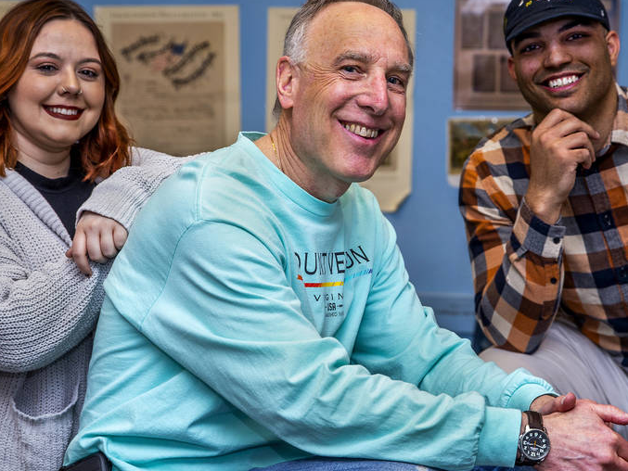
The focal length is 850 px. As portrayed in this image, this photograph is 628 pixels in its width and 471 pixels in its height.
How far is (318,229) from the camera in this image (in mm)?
1268

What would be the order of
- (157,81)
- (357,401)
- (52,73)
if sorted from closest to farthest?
(357,401)
(52,73)
(157,81)

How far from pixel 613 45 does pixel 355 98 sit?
0.90 m

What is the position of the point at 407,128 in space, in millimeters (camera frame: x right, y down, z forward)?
(294, -336, 2642)

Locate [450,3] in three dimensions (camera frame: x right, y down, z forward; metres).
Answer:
(0.42, -0.71, 2.59)

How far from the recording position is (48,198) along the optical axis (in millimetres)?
1584

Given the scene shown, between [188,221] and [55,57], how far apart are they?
633mm

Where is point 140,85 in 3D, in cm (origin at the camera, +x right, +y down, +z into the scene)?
(-55, -48, 273)

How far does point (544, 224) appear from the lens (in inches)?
64.3

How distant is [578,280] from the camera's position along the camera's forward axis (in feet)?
5.98

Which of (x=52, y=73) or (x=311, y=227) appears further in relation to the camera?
(x=52, y=73)

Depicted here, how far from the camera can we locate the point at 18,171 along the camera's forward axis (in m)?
1.57

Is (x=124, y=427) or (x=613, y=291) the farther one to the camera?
(x=613, y=291)

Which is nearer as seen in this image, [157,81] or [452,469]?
[452,469]

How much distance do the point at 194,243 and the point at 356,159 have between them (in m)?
0.27

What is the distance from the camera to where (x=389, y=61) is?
1.24 meters

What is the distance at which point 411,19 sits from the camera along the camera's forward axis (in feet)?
8.51

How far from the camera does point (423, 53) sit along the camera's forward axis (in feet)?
8.59

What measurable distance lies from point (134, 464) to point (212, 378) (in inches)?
7.0

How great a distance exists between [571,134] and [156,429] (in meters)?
0.99

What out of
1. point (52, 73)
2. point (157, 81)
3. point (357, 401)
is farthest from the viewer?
point (157, 81)

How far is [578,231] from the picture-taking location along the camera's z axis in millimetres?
1813

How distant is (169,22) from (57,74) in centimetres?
117
